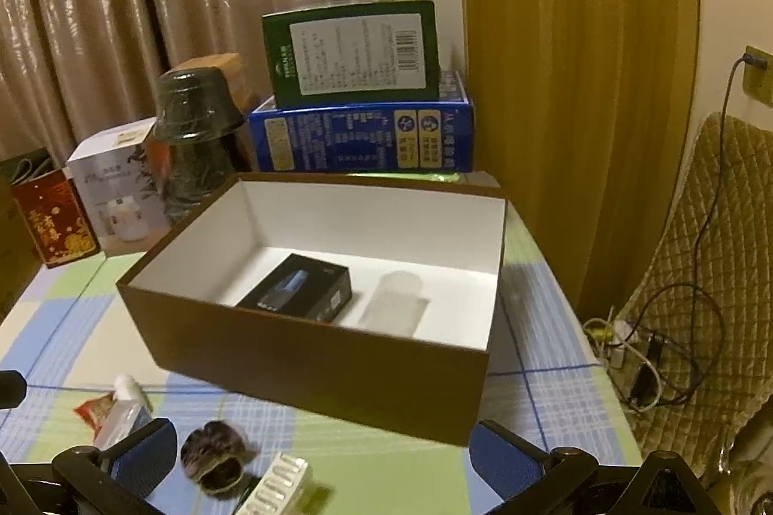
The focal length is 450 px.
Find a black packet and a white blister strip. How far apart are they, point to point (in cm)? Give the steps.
Black packet: at (301, 289), depth ≈ 47.0 cm
White blister strip: at (265, 500), depth ≈ 30.0 cm
Gap across the image ≈ 16.1 cm
Depth gap = 47.0 - 30.0 = 17.0 cm
Total distance = sqrt(gap across the image^2 + depth gap^2) = sqrt(16.1^2 + 17.0^2) = 23.4 cm
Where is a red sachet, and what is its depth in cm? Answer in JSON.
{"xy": [94, 411], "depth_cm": 40.3}
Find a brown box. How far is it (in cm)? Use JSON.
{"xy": [325, 375], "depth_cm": 35.7}
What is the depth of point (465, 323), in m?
0.463
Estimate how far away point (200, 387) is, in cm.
44.8
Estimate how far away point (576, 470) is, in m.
0.077
